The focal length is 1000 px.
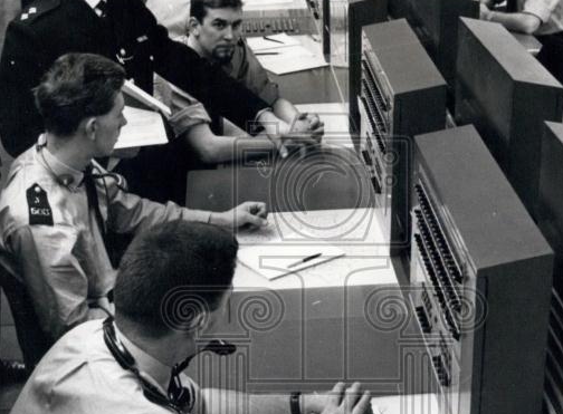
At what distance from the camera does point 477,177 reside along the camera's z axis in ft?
5.24

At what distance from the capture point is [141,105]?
3.16 metres

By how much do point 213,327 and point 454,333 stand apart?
82 cm

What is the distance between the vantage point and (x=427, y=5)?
8.49 feet

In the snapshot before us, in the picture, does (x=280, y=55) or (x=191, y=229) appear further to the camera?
(x=280, y=55)

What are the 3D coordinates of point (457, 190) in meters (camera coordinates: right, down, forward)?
(0.28, -0.03, 1.57)

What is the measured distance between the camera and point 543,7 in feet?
14.2

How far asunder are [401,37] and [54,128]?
0.85 meters

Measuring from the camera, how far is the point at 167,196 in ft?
10.9

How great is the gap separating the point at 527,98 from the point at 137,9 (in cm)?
185

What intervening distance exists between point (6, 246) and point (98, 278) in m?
0.24

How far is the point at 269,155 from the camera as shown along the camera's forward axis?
3.26m

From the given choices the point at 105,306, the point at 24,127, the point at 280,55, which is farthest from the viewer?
the point at 280,55

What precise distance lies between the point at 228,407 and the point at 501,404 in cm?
58

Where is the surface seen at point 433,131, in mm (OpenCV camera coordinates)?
(318, -159, 2074)

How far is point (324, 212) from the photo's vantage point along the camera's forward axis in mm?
2777

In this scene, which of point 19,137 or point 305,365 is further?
point 19,137

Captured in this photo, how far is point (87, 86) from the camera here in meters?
2.33

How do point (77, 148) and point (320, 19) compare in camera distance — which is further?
point (320, 19)

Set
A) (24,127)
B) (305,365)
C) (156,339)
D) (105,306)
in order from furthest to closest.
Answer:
1. (24,127)
2. (105,306)
3. (305,365)
4. (156,339)

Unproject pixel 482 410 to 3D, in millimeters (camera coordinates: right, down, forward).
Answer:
(297, 301, 1482)

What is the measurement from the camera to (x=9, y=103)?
10.1 feet

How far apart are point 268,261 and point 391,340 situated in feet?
1.62
